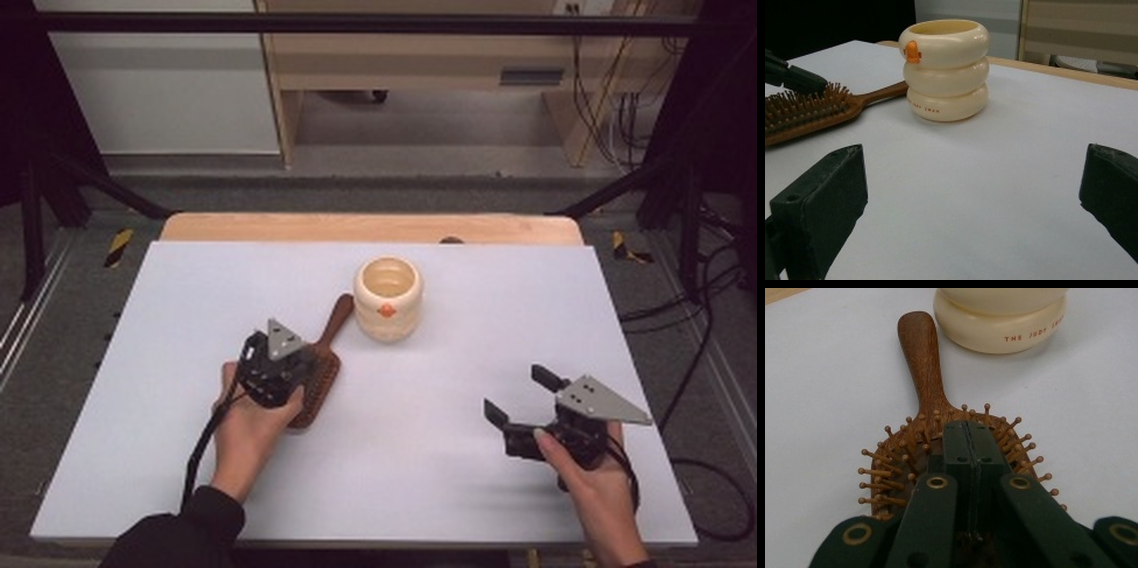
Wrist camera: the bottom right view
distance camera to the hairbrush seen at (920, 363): 17.3 cm
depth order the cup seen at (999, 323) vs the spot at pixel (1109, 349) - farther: the spot at pixel (1109, 349)
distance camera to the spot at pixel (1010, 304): 15.7 cm
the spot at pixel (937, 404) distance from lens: 14.8 cm
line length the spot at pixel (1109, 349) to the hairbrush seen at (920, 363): 14.4 cm
